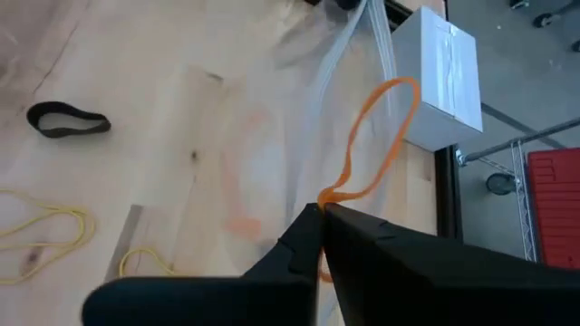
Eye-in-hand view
Prompt: i need the depth for pixel 33,260
Give it in cm. Answer in a sentence.
Response: Pixel 33,260 appears at a camera distance of 21.7cm.

Prompt: i need the depth for pixel 556,177
Give it in cm. Answer in a sentence.
Response: Pixel 556,177 appears at a camera distance of 104.4cm.

Prompt: i need the depth for pixel 460,14
Give it in cm. Answer in a sentence.
Response: Pixel 460,14 appears at a camera distance of 211.0cm.

Prompt: i need the depth for pixel 9,217
Give it in cm. Answer in a sentence.
Response: Pixel 9,217 appears at a camera distance of 21.9cm.

Prompt: i need the depth for pixel 73,176
Give it in cm. Answer in a sentence.
Response: Pixel 73,176 appears at a camera distance of 24.3cm.

